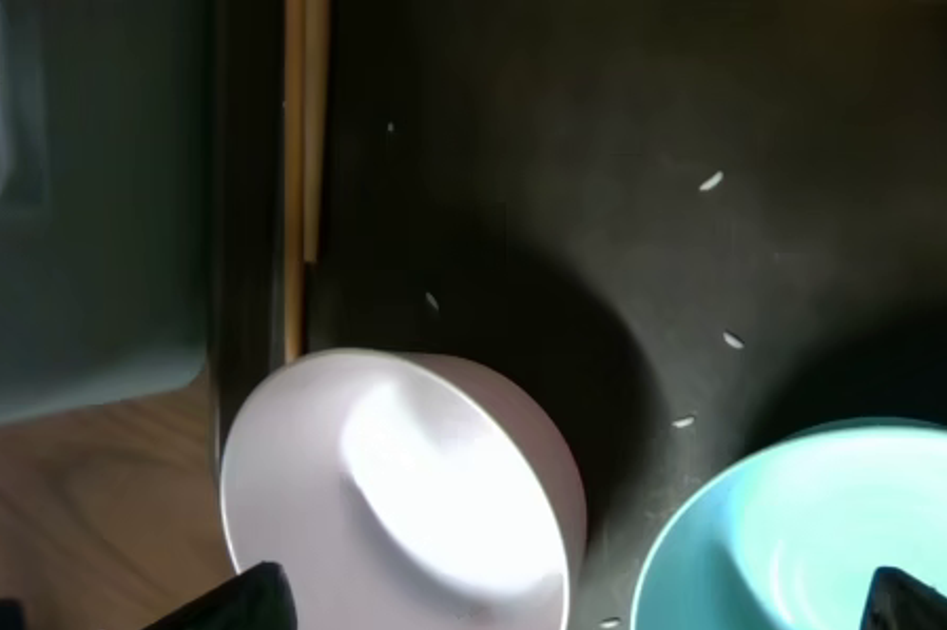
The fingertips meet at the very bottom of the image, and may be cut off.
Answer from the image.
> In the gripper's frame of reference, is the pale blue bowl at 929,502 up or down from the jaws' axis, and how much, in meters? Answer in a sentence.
The TCP, moving up or down in the gripper's own frame to center on the pale blue bowl at 929,502, needs to go 0.035 m down.
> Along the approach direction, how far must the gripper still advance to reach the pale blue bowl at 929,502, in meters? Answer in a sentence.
The fingertips would draw even with the pale blue bowl at 929,502 after a forward move of 0.080 m.
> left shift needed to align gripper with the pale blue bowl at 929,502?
no
